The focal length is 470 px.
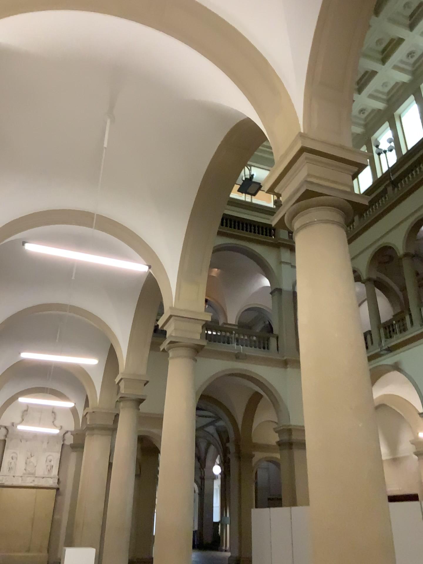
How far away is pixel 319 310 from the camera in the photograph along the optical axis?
12.3 ft

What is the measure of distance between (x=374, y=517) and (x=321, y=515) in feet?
1.09

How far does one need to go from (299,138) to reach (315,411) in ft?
8.25

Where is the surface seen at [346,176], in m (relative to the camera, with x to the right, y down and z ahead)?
(1.24, -0.97, 4.39)

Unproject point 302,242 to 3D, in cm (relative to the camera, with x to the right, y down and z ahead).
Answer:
(79, -34, 419)

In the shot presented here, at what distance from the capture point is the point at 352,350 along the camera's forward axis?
363cm

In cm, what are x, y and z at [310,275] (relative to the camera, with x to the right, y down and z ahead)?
(82, -4, 396)

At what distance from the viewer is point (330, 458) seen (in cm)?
326

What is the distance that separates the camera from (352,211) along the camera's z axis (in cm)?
439

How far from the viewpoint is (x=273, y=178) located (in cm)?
456

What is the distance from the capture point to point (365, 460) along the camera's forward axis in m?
3.22

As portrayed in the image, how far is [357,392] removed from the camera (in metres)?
3.46

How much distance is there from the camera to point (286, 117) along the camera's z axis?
15.1 ft

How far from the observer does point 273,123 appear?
181 inches
